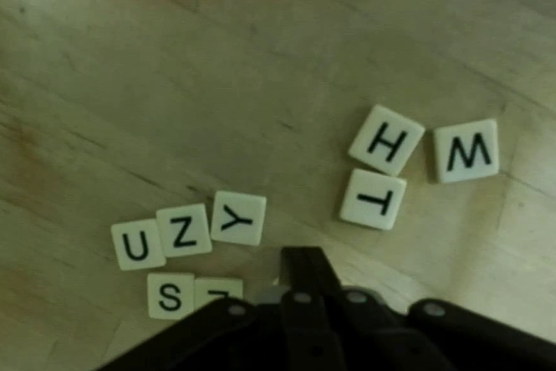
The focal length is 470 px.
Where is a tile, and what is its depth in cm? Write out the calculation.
Pixel: (391, 134)
Opposite edges: (371, 166), (401, 115)
Apparent size = sqrt((401 - 371)^2 + (166 - 115)^2) = 59 px
Physical size ≈ 1.9 cm
Depth = focal length * physical size / apparent size = 470 * 1.9 / 59 = 15.1 cm
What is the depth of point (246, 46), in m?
0.161
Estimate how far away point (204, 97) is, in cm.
16.7
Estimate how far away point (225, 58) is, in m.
0.163
